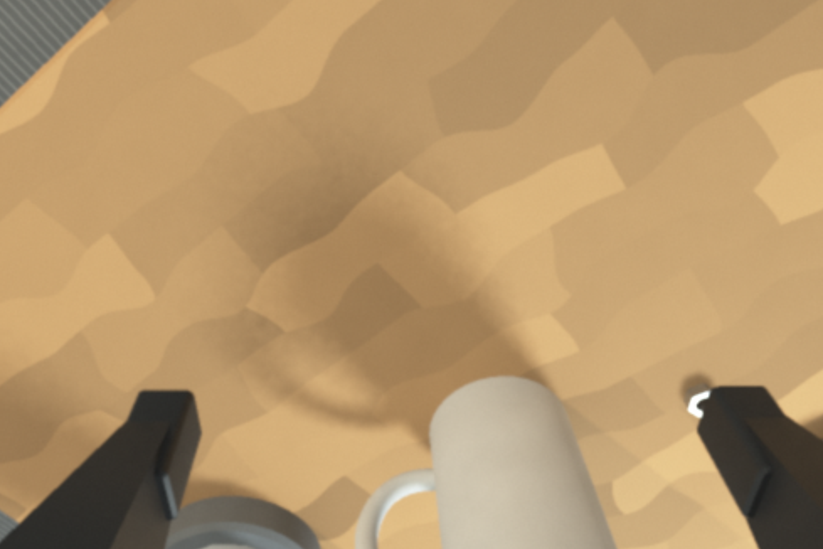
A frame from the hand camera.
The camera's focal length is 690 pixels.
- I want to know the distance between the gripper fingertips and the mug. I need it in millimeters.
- about 164 millimetres
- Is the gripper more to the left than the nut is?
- yes
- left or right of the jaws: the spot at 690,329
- right
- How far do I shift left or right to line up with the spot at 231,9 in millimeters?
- 60 millimetres left
